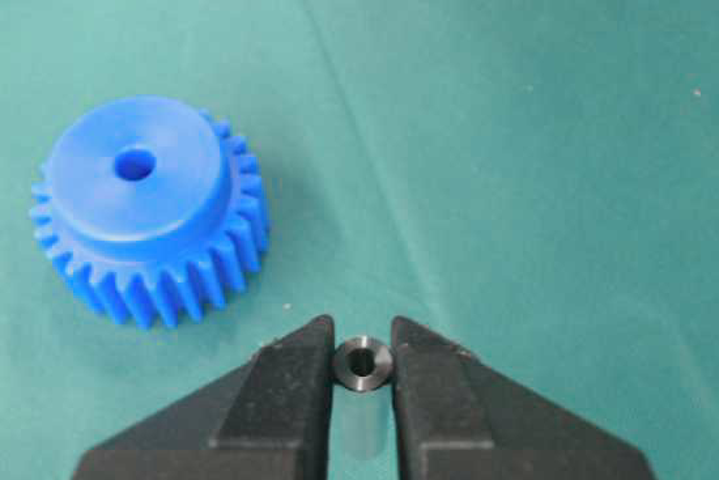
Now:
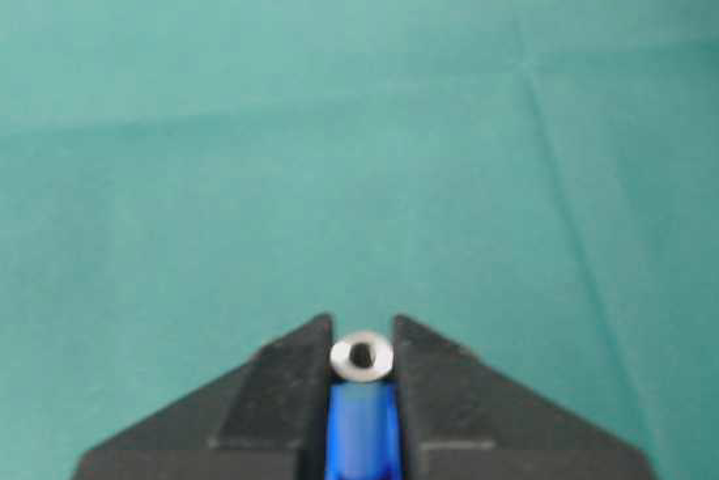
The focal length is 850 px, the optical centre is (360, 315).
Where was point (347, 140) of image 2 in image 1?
out of view
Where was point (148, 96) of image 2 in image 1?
out of view
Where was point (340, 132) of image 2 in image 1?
out of view
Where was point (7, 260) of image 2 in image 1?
out of view
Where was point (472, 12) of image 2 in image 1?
out of view
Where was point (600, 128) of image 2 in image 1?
out of view
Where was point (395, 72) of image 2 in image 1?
out of view
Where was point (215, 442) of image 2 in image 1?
on the gripper
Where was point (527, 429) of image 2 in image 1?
on the gripper
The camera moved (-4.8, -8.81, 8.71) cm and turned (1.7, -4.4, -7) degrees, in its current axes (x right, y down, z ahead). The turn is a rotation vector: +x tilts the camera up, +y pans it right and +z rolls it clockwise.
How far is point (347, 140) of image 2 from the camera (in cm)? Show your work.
In image 1: out of view, so can't triangulate
Depth ≈ 30.5 cm
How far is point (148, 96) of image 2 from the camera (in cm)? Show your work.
In image 1: out of view, so can't triangulate
Depth ≈ 31.8 cm
